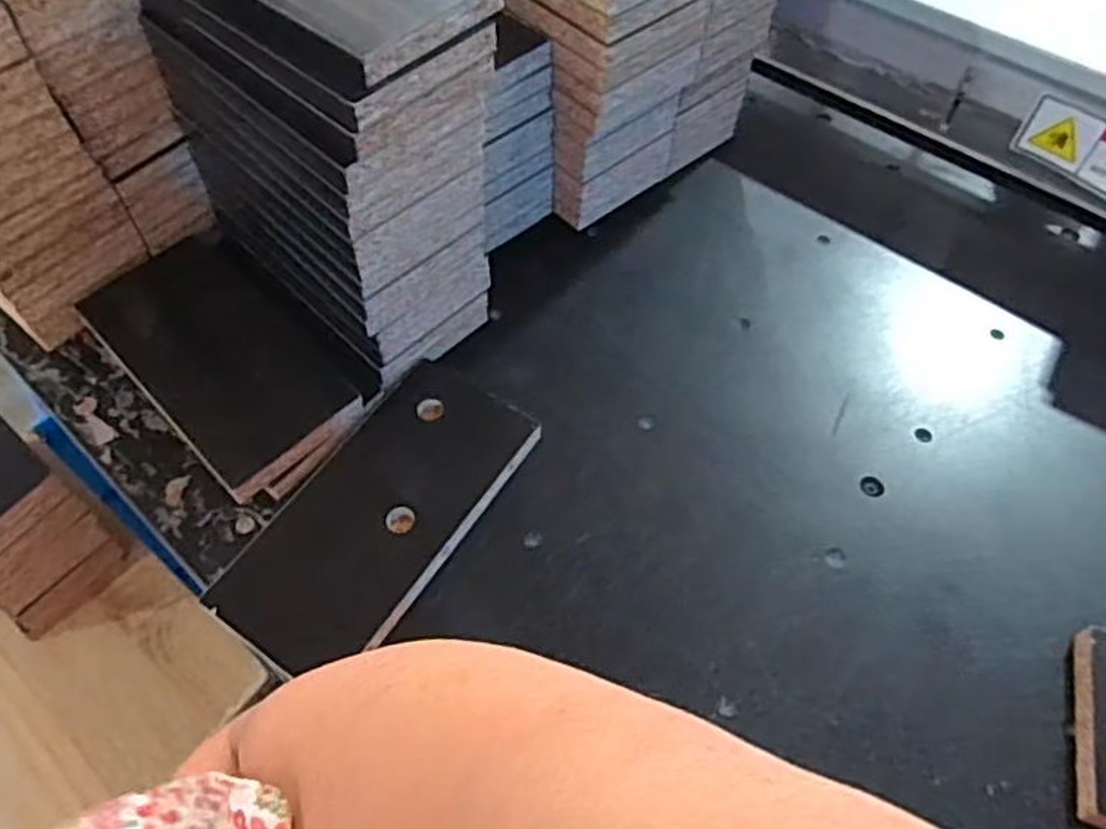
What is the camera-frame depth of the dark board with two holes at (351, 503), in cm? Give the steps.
Edges: (502, 399), (260, 658)
Real size parallel to the image plane: about 19.9 cm
Size in pixels = sqrt((502 - 260)^2 + (658 - 399)^2) = 354 px
Focal length: about 820 px
Distance from the camera = focal length * real size / size in pixels = 820 * 19.9 / 354 = 46.1 cm
